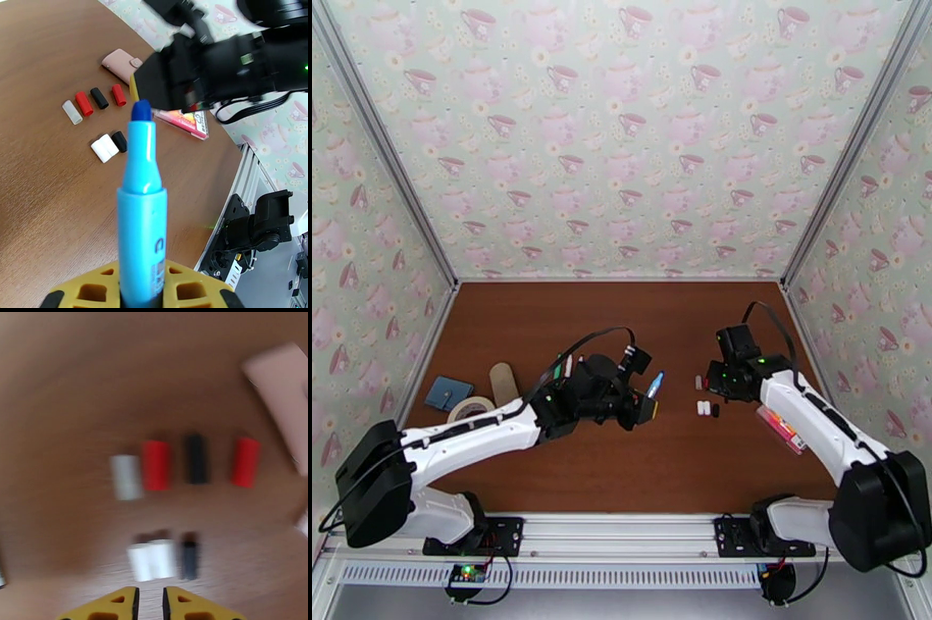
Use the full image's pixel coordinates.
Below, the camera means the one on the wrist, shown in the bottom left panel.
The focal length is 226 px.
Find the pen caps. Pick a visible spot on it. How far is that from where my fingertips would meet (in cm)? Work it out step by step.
Where the fingertips would meet: pixel (161, 591), depth ≈ 9.0 cm
Pen caps: pixel (156, 464), depth ≈ 17.6 cm
Ahead = object depth - fingertip depth = 17.6 - 9.0 = 8.6 cm
Right of the fingertips ≈ -0.2 cm
Down from the fingertips ≈ -6.1 cm
Straight-line distance = √(ahead² + right² + down²) = √(8.6² + (-0.2)² + (-6.1)²) = 10.5 cm
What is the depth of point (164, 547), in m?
0.179
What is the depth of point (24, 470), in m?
0.208
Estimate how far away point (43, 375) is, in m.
0.202
